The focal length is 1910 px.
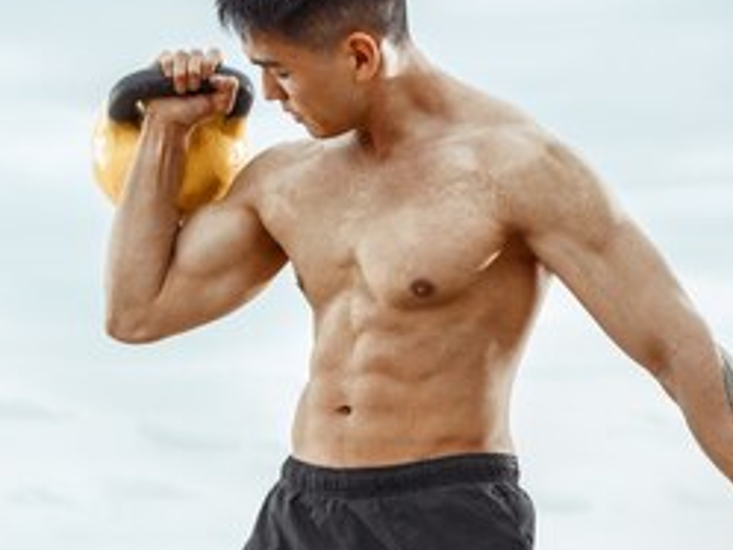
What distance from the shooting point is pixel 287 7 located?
3.28 meters

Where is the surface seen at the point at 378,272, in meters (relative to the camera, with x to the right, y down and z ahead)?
(0.02, -0.01, 3.36)

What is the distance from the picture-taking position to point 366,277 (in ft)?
11.1

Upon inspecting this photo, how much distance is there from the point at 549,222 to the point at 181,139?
2.48 feet

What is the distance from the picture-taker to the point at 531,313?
344cm

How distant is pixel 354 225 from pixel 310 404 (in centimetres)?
34

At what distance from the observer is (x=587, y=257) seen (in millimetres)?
3245

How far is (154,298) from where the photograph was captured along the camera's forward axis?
11.8 feet

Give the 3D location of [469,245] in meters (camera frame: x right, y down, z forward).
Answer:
(0.18, -0.05, 3.30)

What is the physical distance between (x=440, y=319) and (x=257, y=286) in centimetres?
48

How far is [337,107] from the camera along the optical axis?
3.35 metres

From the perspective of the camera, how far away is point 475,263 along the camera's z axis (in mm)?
3304

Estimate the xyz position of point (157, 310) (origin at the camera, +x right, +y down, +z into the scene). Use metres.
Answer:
(-0.39, 0.07, 3.60)

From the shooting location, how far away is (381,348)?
3.37 meters

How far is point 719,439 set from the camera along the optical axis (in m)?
3.20

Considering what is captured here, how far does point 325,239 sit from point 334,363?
0.22 metres

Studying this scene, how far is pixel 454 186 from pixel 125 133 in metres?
0.73

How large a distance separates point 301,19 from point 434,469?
0.82 metres
